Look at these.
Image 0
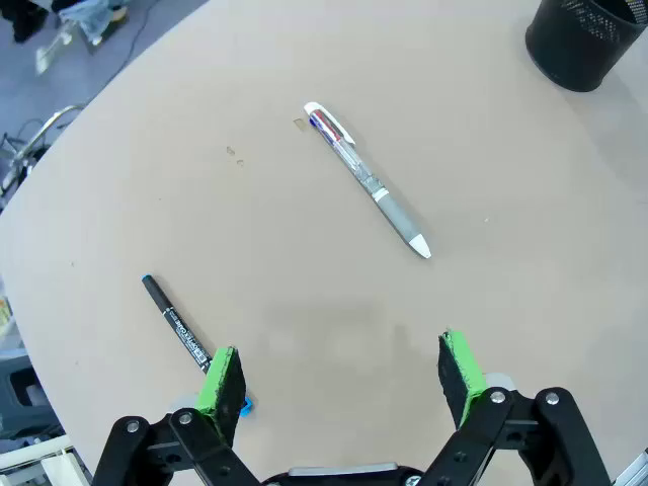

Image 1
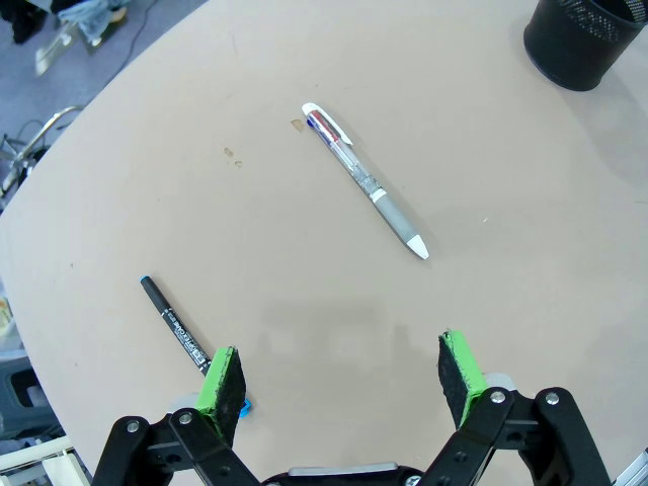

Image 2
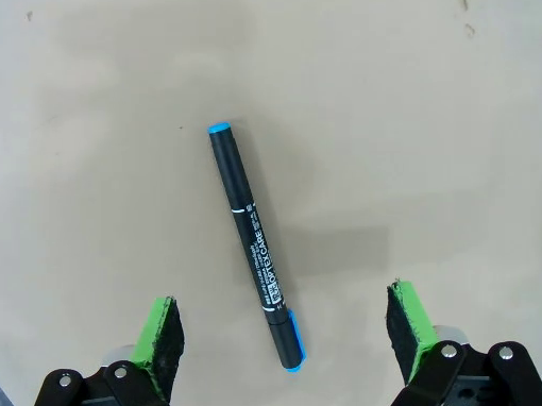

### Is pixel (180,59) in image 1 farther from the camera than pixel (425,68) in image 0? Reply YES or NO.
YES.

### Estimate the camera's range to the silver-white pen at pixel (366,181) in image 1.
9.7 inches.

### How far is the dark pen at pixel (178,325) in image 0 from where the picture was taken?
10.1 inches.

